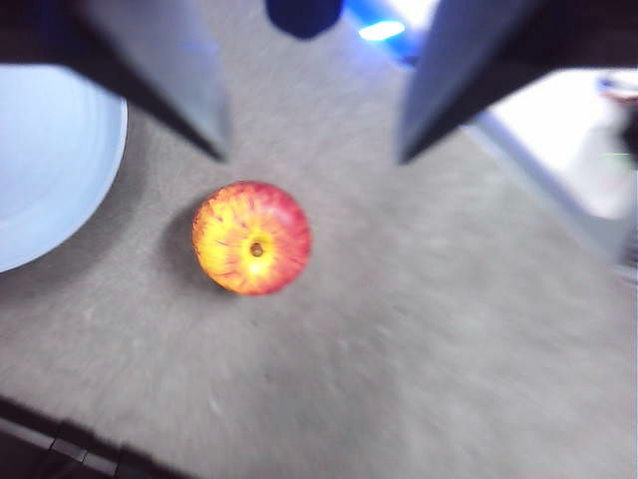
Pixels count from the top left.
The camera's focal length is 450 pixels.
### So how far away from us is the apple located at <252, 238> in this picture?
about 26.2 centimetres

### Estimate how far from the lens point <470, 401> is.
about 41.9 centimetres

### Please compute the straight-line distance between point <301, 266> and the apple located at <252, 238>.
about 3.8 centimetres

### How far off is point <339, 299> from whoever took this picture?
about 35.5 centimetres

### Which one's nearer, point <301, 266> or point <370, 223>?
point <301, 266>

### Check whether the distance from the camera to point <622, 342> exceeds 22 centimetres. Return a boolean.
true

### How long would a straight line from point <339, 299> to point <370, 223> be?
about 6.6 centimetres

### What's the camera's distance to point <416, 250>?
about 37.0 centimetres

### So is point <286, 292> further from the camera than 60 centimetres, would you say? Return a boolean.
false

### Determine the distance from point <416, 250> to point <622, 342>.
about 27.8 centimetres

